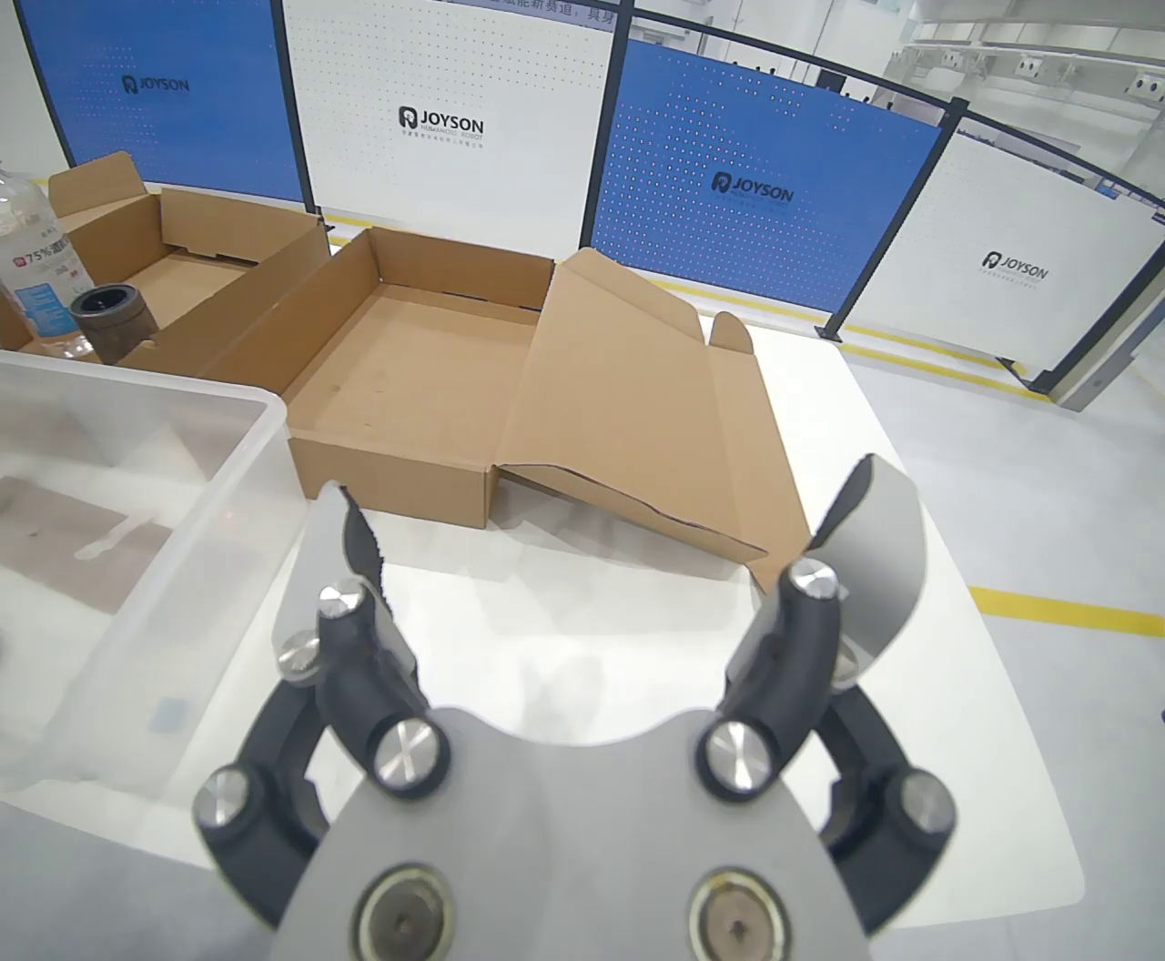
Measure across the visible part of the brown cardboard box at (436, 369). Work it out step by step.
True size ≈ 48.1 cm
Edge pixels: (245, 331), (779, 439)
Size in the image = √((779 - 245)² + (439 - 331)²) = 545 px
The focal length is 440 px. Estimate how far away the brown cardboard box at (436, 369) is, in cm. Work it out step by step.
Depth = focal length · true size / size in the image = 440 · 48.1 / 545 = 38.8 cm
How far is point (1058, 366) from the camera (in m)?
2.274
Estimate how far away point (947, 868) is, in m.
0.218
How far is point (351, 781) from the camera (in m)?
0.207
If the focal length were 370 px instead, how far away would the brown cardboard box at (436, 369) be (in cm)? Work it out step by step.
Depth = focal length · true size / size in the image = 370 · 48.1 / 545 = 32.7 cm
